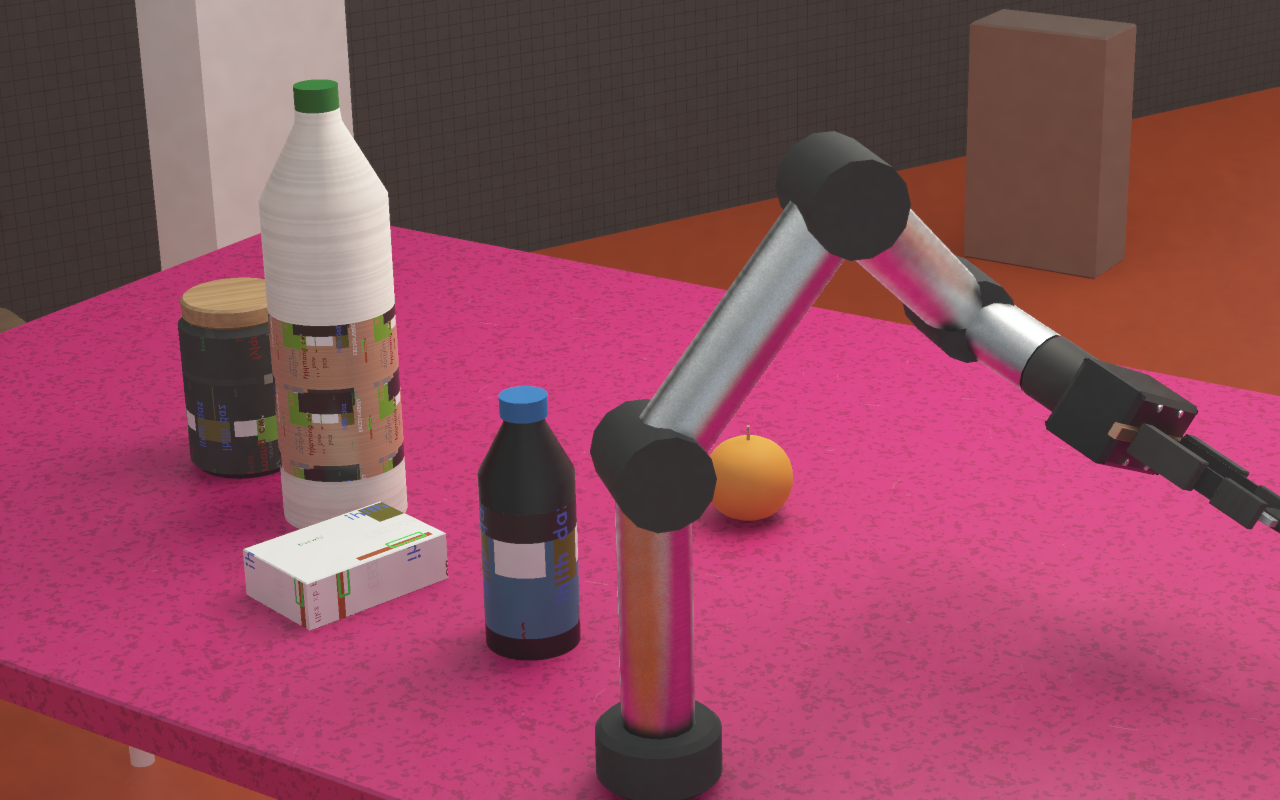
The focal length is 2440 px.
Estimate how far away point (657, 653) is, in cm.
133.6
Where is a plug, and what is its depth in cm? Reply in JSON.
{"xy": [1271, 518], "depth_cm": 141.9}
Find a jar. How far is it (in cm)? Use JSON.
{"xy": [229, 378], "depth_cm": 176.9}
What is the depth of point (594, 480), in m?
1.787
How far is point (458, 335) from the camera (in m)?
2.086
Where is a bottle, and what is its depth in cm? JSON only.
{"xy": [528, 534], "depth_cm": 149.1}
